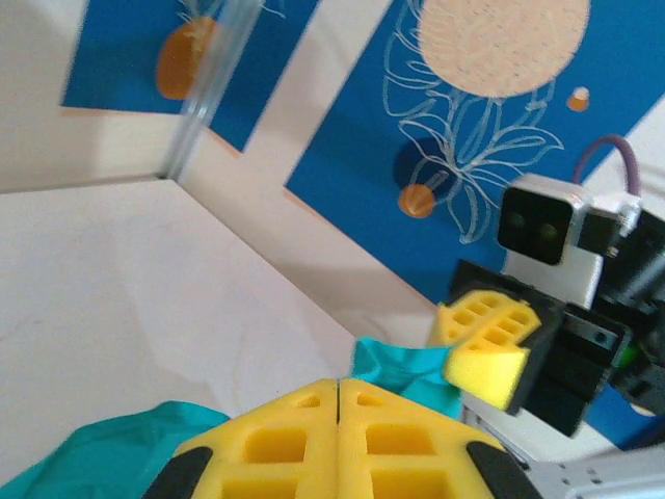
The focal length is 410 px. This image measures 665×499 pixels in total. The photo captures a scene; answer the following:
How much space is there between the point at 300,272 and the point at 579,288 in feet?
2.084

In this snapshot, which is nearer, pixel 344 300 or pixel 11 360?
pixel 11 360

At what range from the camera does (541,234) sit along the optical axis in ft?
0.742

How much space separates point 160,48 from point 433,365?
2.265ft

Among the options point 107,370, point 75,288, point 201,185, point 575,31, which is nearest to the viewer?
point 107,370

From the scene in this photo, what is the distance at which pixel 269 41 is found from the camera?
0.748m

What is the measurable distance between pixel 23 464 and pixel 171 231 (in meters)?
0.425

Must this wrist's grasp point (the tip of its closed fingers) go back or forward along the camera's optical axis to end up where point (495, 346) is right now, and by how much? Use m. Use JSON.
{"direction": "forward", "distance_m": 0.099}

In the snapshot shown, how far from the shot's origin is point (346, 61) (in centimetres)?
70.6

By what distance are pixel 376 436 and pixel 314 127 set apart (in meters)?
0.731

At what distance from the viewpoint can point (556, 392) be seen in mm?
227

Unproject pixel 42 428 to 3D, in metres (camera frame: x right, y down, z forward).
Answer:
(-0.267, 0.165, 0.370)

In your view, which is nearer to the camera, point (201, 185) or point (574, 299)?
point (574, 299)

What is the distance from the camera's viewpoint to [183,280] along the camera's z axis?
0.629 meters

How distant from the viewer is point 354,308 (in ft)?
2.646

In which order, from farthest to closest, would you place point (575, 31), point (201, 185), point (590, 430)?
point (201, 185) > point (590, 430) > point (575, 31)

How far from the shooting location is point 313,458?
61 mm

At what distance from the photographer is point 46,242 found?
21.29 inches

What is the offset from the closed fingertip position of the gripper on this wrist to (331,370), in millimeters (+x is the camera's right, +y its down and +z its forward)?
(-3, 158, 555)

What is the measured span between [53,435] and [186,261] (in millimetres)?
333

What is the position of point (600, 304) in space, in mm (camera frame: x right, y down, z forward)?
(192, 40, 292)

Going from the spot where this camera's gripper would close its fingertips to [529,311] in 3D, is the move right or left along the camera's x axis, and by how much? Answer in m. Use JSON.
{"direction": "right", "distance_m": 0.102}

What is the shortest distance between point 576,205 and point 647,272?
0.103 meters

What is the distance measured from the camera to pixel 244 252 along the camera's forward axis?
2.571 feet

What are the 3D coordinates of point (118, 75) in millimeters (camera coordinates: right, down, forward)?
(-333, -270, 630)

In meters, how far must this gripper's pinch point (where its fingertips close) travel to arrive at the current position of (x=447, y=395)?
0.124

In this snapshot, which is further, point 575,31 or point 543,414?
point 575,31
